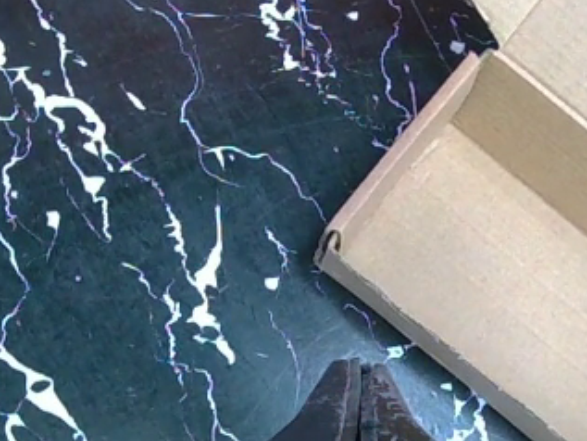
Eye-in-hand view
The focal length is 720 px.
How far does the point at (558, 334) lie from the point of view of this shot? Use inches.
Approximately 11.5in

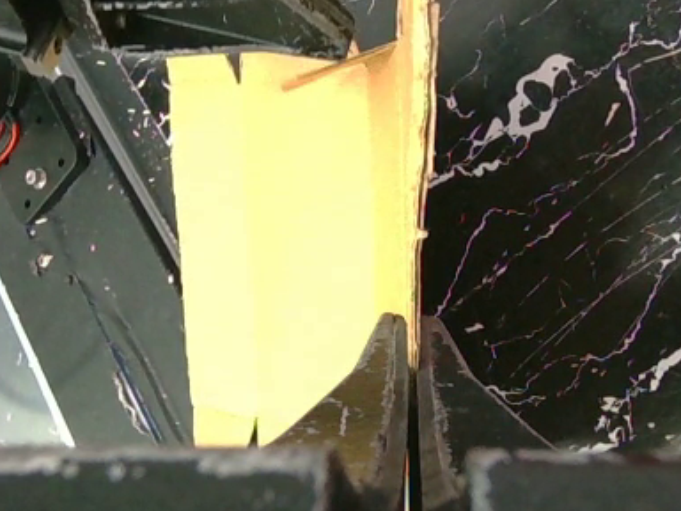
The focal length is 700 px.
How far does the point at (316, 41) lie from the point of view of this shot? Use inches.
Approximately 9.2in

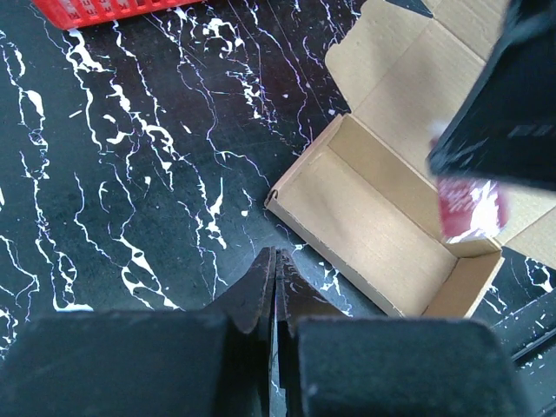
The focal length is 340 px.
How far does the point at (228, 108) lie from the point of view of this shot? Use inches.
Approximately 12.8in

